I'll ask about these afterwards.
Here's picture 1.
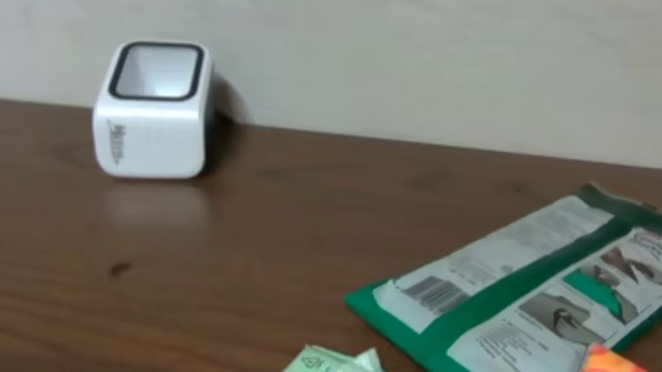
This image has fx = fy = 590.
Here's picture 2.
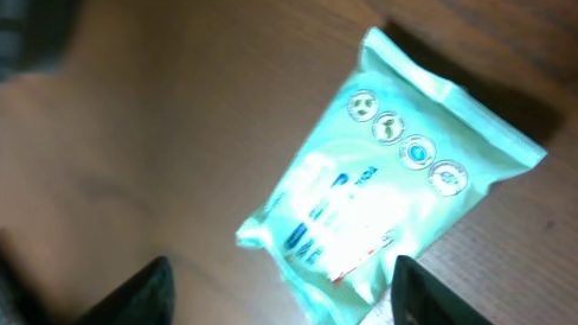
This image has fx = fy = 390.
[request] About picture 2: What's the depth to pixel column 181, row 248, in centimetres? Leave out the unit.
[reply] 27.9
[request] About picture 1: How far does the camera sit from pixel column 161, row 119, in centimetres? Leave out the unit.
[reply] 50.2
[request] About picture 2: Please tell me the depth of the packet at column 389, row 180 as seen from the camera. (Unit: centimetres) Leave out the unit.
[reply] 16.0
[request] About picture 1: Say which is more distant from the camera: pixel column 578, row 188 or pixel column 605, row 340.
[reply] pixel column 578, row 188
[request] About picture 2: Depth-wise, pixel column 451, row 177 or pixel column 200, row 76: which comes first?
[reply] pixel column 451, row 177
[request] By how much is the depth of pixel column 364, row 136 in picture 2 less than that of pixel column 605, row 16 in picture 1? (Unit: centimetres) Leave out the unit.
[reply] 36.9
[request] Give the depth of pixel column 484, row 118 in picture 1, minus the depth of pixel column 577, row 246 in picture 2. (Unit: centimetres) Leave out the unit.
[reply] 44.3
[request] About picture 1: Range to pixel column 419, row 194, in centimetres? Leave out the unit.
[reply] 51.6
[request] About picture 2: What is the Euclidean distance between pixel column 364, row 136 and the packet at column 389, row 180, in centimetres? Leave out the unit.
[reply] 2.1
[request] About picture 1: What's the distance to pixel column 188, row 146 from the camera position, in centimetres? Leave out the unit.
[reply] 51.0
